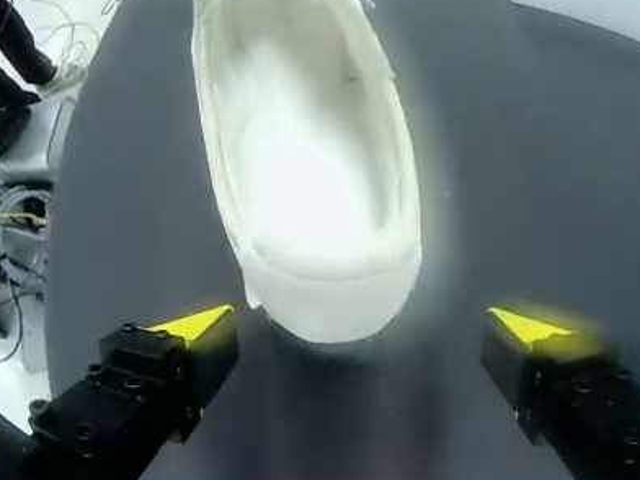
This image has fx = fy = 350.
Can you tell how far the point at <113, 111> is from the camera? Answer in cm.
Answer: 21.6
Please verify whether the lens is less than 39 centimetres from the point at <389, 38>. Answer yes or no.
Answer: Yes
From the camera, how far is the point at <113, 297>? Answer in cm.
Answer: 19.4
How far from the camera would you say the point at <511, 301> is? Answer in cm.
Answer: 18.6
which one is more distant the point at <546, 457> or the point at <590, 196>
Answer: point at <590, 196>
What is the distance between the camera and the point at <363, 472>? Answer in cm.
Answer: 17.4
